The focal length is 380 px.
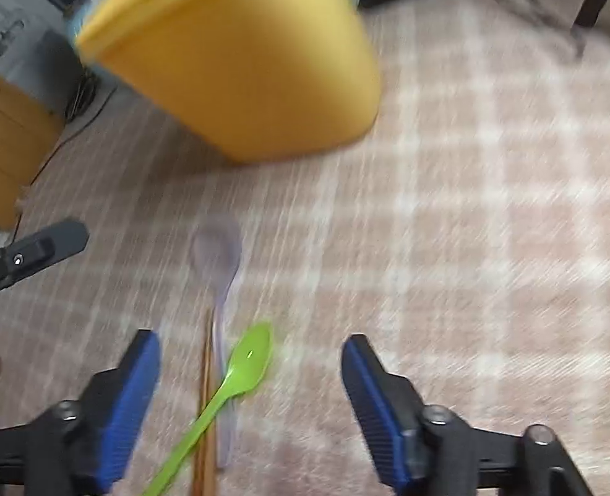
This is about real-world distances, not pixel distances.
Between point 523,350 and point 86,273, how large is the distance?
0.349m

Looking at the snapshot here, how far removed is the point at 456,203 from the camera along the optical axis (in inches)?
7.09

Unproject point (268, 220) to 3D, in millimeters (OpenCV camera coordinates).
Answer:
(-23, -17, 235)

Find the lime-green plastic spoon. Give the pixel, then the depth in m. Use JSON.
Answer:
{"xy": [247, 362], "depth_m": 0.191}

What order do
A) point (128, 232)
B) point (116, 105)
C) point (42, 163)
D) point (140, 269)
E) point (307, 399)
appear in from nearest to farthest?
point (307, 399)
point (140, 269)
point (128, 232)
point (116, 105)
point (42, 163)

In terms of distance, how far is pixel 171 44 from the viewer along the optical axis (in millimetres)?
151

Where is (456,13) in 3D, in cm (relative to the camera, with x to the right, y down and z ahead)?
(12.0, -17.0, 23.0)

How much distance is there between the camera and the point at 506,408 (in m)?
0.131

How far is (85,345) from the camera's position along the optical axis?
275mm

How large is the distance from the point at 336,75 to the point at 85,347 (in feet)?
0.919

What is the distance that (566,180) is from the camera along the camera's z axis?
0.154 m

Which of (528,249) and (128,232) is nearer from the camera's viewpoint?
(528,249)

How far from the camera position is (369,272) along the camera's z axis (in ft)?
0.619

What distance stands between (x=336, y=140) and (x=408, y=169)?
0.161ft

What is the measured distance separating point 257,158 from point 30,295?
0.337 m

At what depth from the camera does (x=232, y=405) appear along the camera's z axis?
0.190 meters

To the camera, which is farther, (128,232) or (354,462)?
(128,232)

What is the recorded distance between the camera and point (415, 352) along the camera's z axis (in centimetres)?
16.1
